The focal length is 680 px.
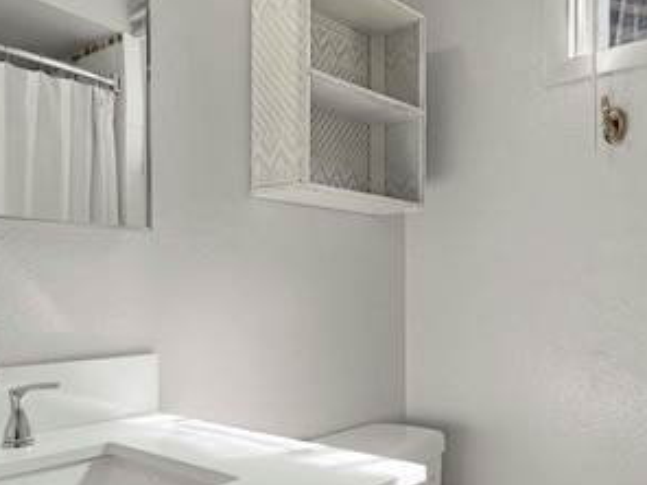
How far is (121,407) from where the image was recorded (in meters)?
1.19

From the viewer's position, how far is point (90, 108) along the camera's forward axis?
3.94 ft

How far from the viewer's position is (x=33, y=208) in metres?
1.11

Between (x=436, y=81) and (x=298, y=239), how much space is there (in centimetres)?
66

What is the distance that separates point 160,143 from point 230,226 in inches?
9.3

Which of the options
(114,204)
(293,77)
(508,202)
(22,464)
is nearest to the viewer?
(22,464)

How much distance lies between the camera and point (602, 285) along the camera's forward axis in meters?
1.65

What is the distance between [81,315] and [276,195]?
55cm

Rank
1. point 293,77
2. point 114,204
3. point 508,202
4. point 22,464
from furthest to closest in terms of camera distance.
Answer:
point 508,202
point 293,77
point 114,204
point 22,464

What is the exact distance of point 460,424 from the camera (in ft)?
6.04

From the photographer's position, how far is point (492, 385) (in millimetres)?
1793

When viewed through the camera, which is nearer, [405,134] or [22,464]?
[22,464]

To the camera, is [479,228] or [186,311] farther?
[479,228]

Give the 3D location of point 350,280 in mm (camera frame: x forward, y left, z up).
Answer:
(1805, -69, -105)

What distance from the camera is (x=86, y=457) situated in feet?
3.23

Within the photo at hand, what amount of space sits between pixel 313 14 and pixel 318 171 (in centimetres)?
39

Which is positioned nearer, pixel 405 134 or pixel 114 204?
pixel 114 204

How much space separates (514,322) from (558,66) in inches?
25.0

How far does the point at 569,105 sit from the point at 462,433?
876 millimetres

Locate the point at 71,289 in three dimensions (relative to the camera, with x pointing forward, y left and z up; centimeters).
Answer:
(116, 44, -8)

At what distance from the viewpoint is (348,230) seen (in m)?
1.81

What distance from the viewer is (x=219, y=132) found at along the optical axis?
1.47 metres

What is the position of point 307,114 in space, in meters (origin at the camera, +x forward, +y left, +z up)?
(1.46, 0.04, 0.26)
